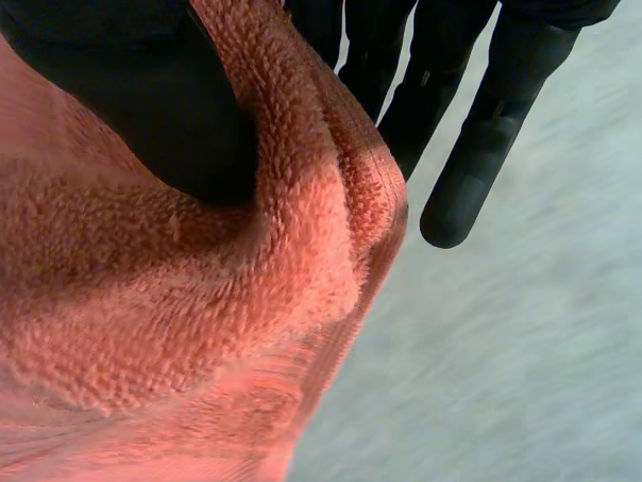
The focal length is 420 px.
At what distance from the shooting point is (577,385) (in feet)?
1.745

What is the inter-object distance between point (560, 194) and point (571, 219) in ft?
0.117

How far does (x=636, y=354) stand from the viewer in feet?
1.741

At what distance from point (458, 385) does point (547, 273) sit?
18.4 centimetres

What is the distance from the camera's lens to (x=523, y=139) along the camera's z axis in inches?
21.44

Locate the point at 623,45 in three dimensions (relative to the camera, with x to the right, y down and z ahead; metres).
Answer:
(0.398, -0.258, 0.545)

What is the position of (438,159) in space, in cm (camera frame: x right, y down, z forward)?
(15.4, -10.7, 54.8)

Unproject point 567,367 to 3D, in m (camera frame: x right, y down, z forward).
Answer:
(0.313, 0.161, 0.533)

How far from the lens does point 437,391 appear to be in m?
0.537

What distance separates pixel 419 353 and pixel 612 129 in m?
0.387

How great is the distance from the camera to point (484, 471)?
531mm

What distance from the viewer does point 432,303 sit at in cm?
54.2

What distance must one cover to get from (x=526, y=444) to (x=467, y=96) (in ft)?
1.486

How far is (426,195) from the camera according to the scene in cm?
54.7

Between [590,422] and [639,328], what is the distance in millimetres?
135

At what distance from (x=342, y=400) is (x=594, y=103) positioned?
0.508 m

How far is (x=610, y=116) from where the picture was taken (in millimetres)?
543

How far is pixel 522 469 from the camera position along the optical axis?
529 mm
